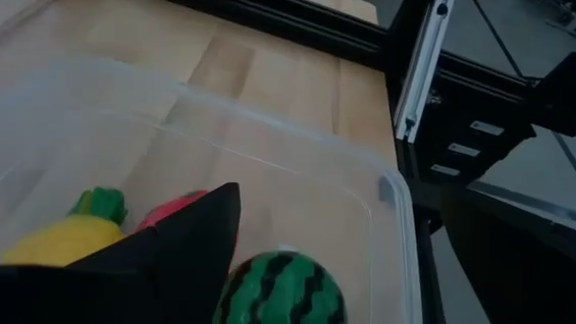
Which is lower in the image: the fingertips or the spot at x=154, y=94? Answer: the fingertips
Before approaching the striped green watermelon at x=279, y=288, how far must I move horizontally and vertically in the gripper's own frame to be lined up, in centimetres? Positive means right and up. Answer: (-2.3, -4.6)
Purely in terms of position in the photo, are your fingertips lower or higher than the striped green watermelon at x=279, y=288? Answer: higher
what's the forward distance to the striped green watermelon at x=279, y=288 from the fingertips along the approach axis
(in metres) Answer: 0.010
